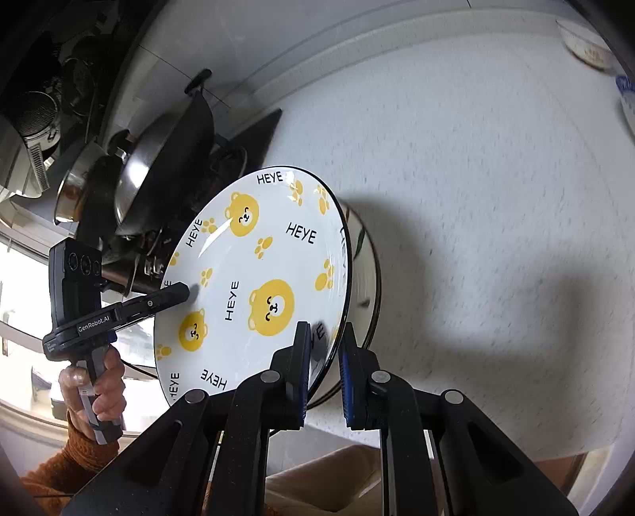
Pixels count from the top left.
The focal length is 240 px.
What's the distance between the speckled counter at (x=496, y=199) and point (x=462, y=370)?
Approx. 13.5 centimetres.
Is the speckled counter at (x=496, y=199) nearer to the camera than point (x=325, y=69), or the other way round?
The speckled counter at (x=496, y=199).
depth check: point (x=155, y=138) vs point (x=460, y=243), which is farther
Point (x=155, y=138).
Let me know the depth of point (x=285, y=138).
Approx. 36.3 centimetres.
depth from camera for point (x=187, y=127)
Approx. 30.8 centimetres.
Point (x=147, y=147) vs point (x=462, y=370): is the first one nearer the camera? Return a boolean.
False
